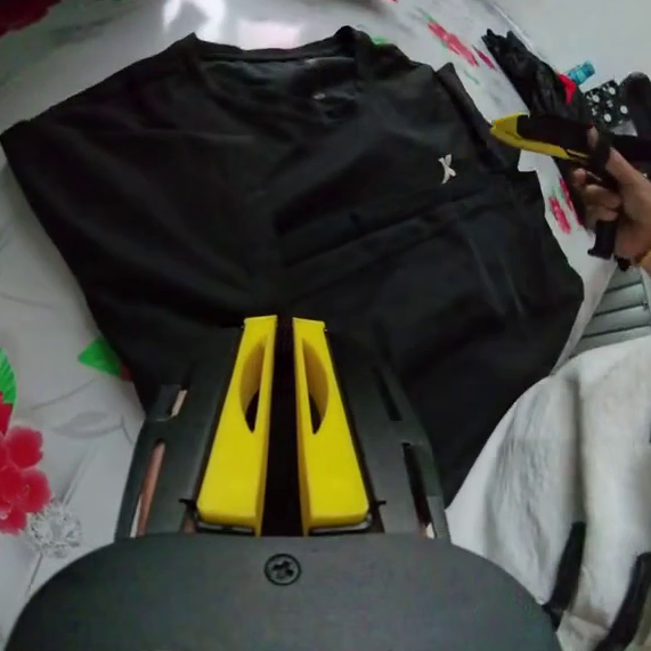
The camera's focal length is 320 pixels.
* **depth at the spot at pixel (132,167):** 18.3 cm
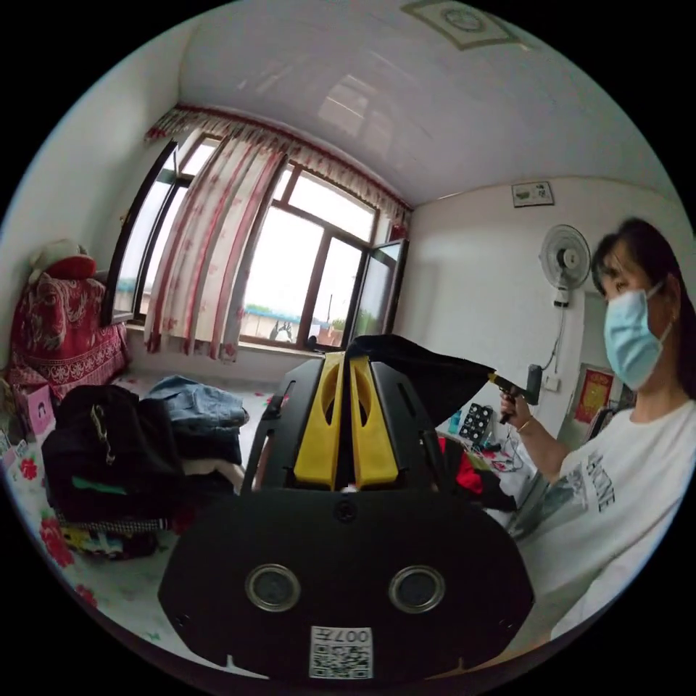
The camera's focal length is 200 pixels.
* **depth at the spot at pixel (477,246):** 183.2 cm
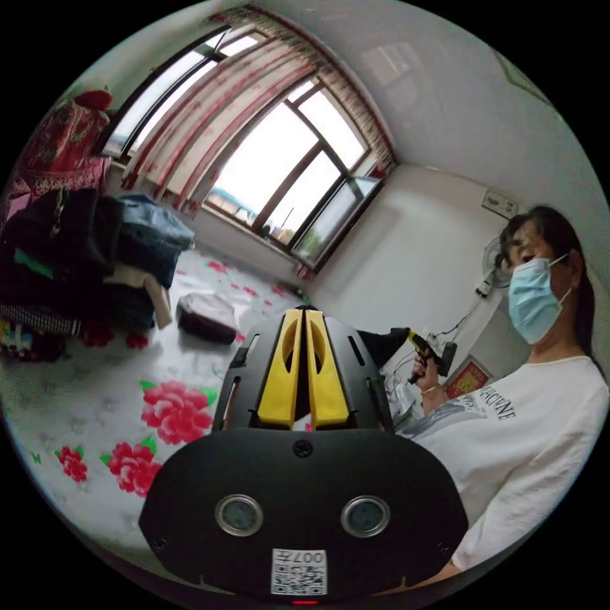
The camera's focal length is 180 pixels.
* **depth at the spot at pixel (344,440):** 4.8 cm
